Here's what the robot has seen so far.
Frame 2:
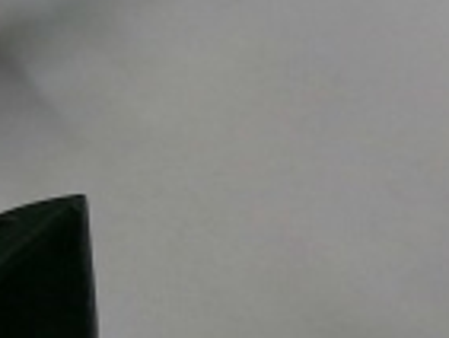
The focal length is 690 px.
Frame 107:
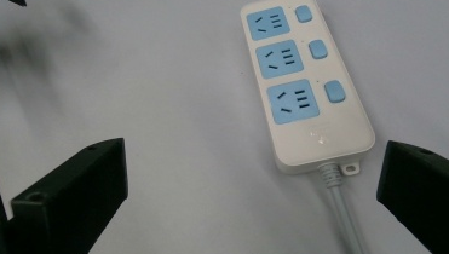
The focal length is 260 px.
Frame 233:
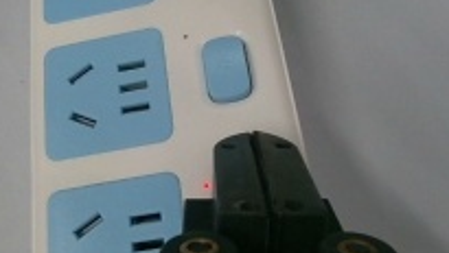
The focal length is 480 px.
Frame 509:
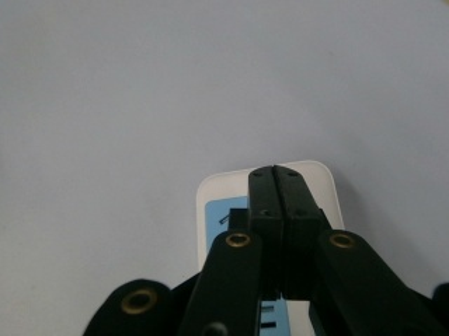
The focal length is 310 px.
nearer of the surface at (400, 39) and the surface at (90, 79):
The surface at (400, 39).
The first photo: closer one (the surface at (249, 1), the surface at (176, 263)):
The surface at (176, 263).
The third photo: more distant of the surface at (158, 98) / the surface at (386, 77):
The surface at (386, 77).
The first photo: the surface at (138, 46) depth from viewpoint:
355 mm.
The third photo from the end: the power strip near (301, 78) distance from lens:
209 mm.
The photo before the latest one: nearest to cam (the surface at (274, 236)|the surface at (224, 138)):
The surface at (274, 236).
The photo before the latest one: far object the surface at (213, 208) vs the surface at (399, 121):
The surface at (399, 121).
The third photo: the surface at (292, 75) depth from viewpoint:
153 mm.
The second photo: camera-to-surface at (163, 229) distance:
213 mm.
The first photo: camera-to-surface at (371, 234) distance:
215 mm.
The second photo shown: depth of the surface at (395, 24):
245 mm.
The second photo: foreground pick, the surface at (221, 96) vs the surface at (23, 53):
The surface at (221, 96).
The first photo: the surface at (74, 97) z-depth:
348 mm.
